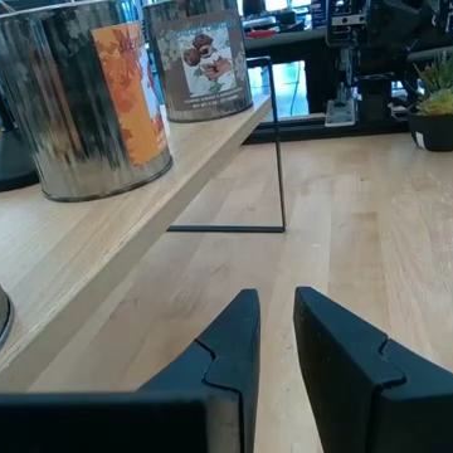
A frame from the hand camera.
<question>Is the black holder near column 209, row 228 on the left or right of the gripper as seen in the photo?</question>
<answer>left</answer>
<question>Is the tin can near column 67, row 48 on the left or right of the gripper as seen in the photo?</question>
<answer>left</answer>
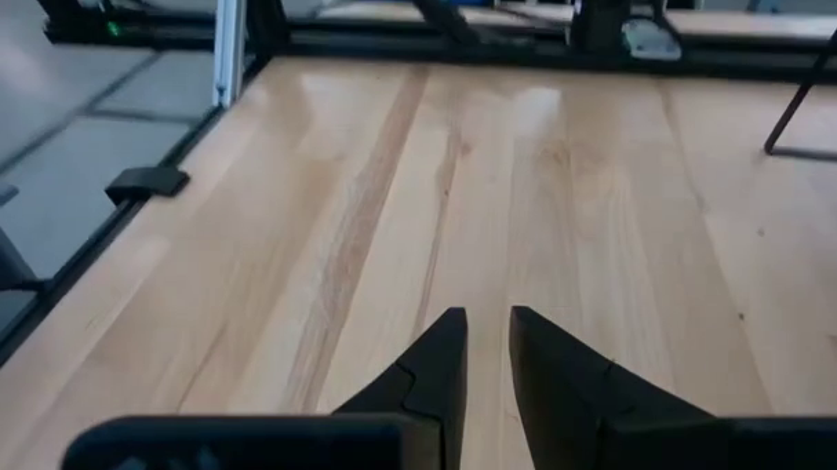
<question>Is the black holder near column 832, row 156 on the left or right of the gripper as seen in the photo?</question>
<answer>right</answer>
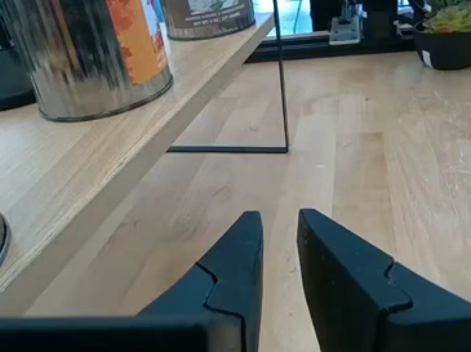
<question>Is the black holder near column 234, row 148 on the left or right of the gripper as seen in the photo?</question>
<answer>left</answer>
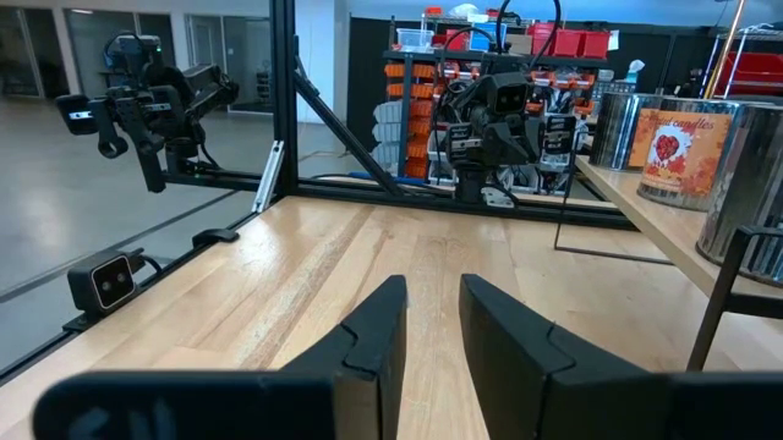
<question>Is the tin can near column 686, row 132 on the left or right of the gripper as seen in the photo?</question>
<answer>right</answer>
